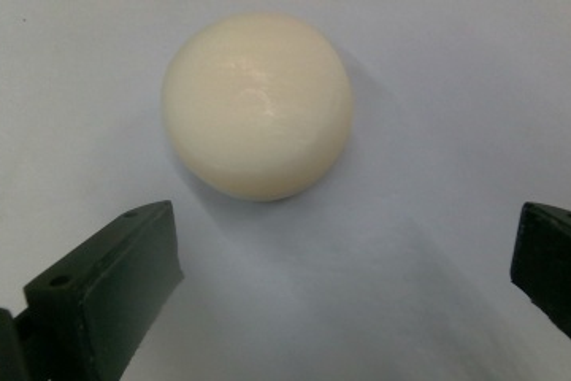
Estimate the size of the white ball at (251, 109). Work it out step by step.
Physical size ≈ 6.3 cm
Edges: (175, 148), (341, 65)
Size in pixels = √((341 − 175)² + (148 − 65)²) = 186 px
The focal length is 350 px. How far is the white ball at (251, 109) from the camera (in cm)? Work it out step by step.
Depth = focal length × physical size / size in pixels = 350 × 6.3 / 186 = 11.9 cm
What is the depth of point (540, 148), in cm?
14.1
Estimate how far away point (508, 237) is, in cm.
13.3
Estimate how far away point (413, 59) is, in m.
0.155
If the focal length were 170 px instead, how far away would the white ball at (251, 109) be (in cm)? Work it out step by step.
Depth = focal length × physical size / size in pixels = 170 × 6.3 / 186 = 5.8 cm
